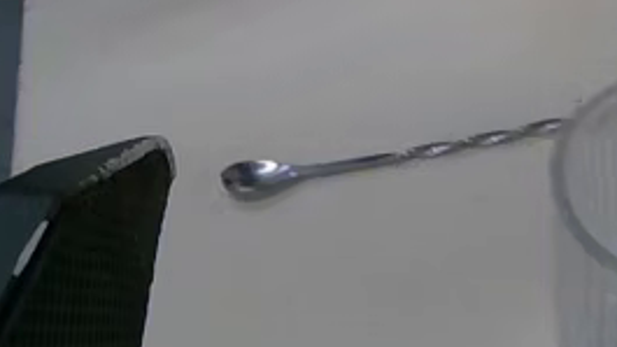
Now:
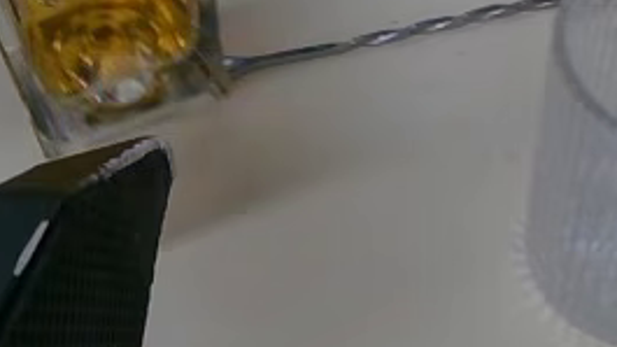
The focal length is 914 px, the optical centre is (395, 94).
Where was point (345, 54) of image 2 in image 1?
[399, 166]
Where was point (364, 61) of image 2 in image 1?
[416, 173]
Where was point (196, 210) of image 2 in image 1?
[236, 316]
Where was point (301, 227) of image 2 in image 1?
[334, 338]
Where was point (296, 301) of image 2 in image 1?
out of view
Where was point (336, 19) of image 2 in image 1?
[394, 130]
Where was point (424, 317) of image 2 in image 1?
out of view
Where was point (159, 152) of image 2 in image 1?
on the gripper
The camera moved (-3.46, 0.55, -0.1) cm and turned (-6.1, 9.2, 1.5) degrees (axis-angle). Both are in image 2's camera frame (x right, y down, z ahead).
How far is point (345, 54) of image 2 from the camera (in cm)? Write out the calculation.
In image 1: (399, 166)
Lens distortion: small
Corrected for the turn = (399, 166) rotated by (6.1, -9.2, -1.5) degrees = (252, 70)
Shift in x = 252 - 345 = -93 px
Pixels from centre = 252 - 395 = -143 px
Depth = (focal length · move right - pixels from centre · move ahead) / shift = (914 · (-3.46) - (-143) · (-0.1)) / (-93) = (-3162.44 - 14.3) / (-93) = -3176.74 / (-93) = 34.2 cm
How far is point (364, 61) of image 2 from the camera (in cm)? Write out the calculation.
In image 1: (416, 173)
Lens distortion: small
Corrected for the turn = (416, 173) rotated by (6.1, -9.2, -1.5) degrees = (269, 77)
Shift in x = 269 - 364 = -95 px
Pixels from centre = 269 - 395 = -126 px
Depth = (focal length · move right - pixels from centre · move ahead) / shift = (914 · (-3.46) - (-126) · (-0.1)) / (-95) = (-3162.44 - 12.6) / (-95) = -3175.04 / (-95) = 33.4 cm
